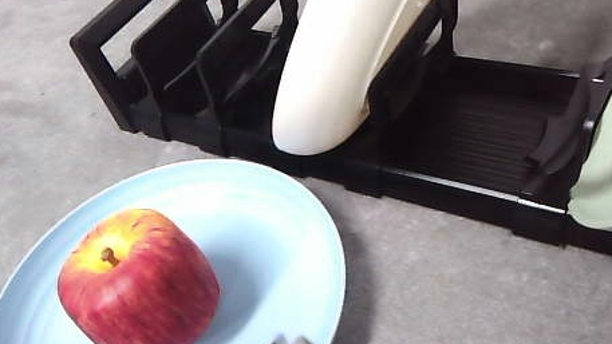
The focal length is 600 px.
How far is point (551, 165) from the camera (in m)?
0.313
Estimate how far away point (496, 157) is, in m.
0.346
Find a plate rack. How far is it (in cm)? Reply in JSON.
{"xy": [468, 135], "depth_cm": 36.2}
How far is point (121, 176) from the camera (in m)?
0.429
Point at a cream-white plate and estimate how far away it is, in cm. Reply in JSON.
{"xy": [367, 20], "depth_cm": 24.3}
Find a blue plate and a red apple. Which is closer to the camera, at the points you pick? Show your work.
Blue plate: pixel (268, 256), depth ≈ 33.9 cm
Red apple: pixel (139, 285), depth ≈ 25.7 cm
Compare the depths: 25.7 < 33.9
Closer to the camera: red apple
